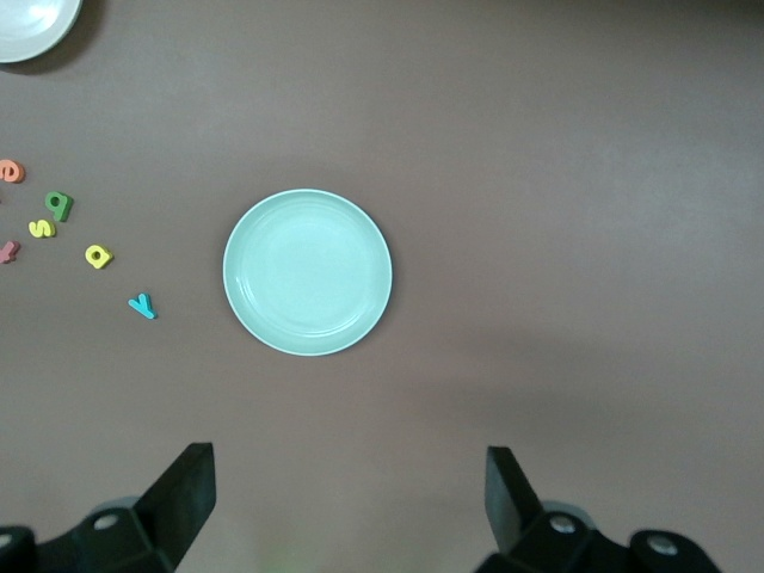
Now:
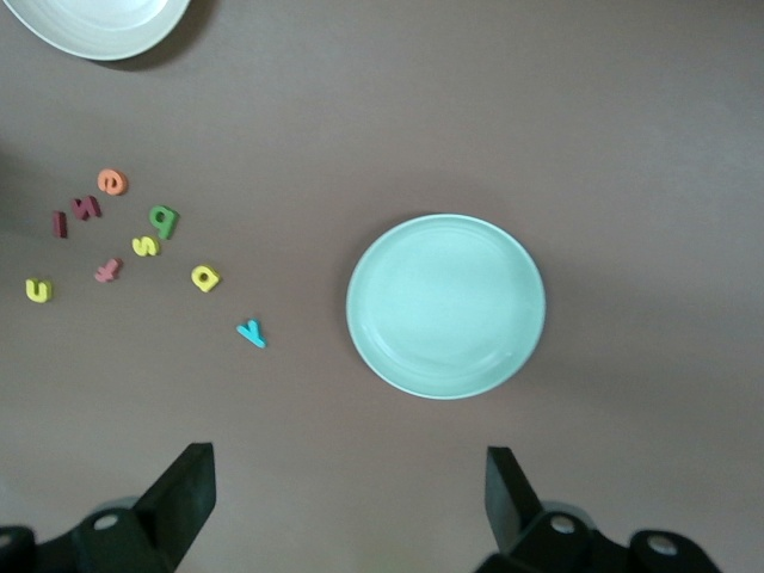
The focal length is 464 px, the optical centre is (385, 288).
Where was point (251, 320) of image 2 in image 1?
[141, 294]
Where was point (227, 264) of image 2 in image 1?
[118, 243]
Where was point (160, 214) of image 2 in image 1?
[55, 199]
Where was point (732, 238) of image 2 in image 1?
[540, 204]
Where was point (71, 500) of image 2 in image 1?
out of view
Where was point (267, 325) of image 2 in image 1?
[156, 298]
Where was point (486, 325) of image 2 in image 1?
[348, 287]
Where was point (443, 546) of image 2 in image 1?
[331, 504]
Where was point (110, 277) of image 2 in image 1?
[7, 258]
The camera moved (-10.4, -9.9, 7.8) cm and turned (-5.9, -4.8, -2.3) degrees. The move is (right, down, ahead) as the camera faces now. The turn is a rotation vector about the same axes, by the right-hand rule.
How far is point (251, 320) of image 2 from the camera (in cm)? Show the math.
In image 1: (141, 294)
Lens distortion: small
With the camera's turn undone = (141, 294) rotated by (5.9, 4.8, 2.3) degrees = (188, 238)
Parallax in y = 238 - 320 = -82 px
Pixels from centre = 238 - 288 = -50 px
Depth = (focal length * move down - pixels from centre * move ahead) / parallax = (464 * (-9.9) - (-50) * 7.8) / (-82) = (-4593.6 - (-390)) / (-82) = -4203.6 / (-82) = 51.3 cm
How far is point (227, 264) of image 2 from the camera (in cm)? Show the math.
In image 1: (118, 243)
Lens distortion: small
With the camera's turn undone = (118, 243) rotated by (5.9, 4.8, 2.3) degrees = (167, 187)
Parallax in y = 187 - 264 = -77 px
Pixels from centre = 187 - 288 = -101 px
Depth = (focal length * move down - pixels from centre * move ahead) / parallax = (464 * (-9.9) - (-101) * 7.8) / (-77) = (-4593.6 - (-787.8)) / (-77) = -3805.8 / (-77) = 49.4 cm
